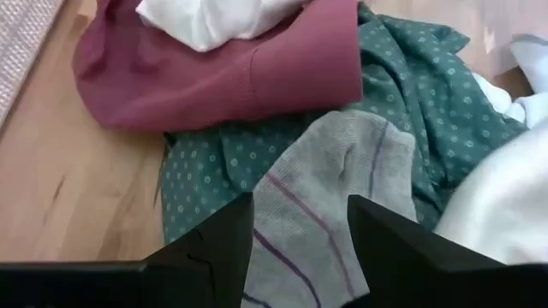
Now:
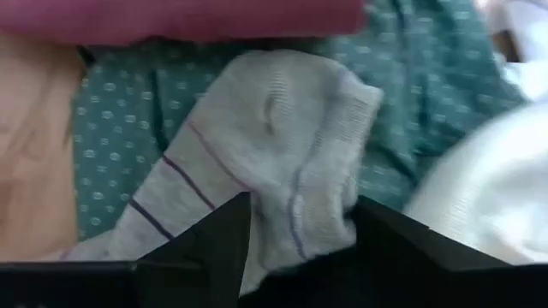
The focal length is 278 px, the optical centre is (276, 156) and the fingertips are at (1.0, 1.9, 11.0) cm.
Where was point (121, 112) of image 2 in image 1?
[198, 174]
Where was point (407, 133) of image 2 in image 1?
[424, 169]
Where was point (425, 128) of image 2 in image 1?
[441, 163]
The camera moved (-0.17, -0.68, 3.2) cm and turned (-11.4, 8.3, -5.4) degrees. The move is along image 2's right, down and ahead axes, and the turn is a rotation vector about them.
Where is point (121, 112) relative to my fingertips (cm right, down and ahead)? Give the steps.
Same point in image 1: (198, 174)
Lens distortion: small
Without the rotation = (198, 174) rotated by (11.4, -8.3, 5.4) degrees = (153, 108)
Parallax in x = 153 - 121 = 32 px
Pixels from centre = 153 - 276 = -123 px
Depth = (focal length * move right - pixels from centre * move ahead) / parallax = (278 * (-0.17) - (-123) * 3.2) / 32 = (-47.26 - (-393.6)) / 32 = 346.34 / 32 = 10.8 cm
Right of the camera = (x - centre x) * depth / focal length = (121 - 276) * 10.8 / 278 = -6.0 cm
Down from the camera = (y - centre y) * depth / focal length = (112 - 156) * 10.8 / 278 = -1.7 cm
From the fingertips = (right, down, depth) - fingertips = (-6.0, -1.7, 10.8) - (1.0, 1.9, 11.0) = (-7.0, -3.6, -0.2) cm
Between the fingers? no
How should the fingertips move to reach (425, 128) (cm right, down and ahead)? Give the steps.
Same point in image 1: (441, 163)
Lens distortion: small
Without the rotation = (441, 163) rotated by (11.4, -8.3, 5.4) degrees = (393, 122)
Parallax in x = 393 - 425 = -32 px
Pixels from centre = 393 - 276 = 117 px
Depth = (focal length * move right - pixels from centre * move ahead) / parallax = (278 * (-0.17) - 117 * 3.2) / (-32) = (-47.26 - 374.4) / (-32) = -421.66 / (-32) = 13.2 cm
Right of the camera = (x - centre x) * depth / focal length = (425 - 276) * 13.2 / 278 = 7.1 cm
Down from the camera = (y - centre y) * depth / focal length = (128 - 156) * 13.2 / 278 = -1.3 cm
From the fingertips = (right, down, depth) - fingertips = (7.1, -1.3, 13.2) - (1.0, 1.9, 11.0) = (6.1, -3.2, 2.2) cm
Between the fingers? no
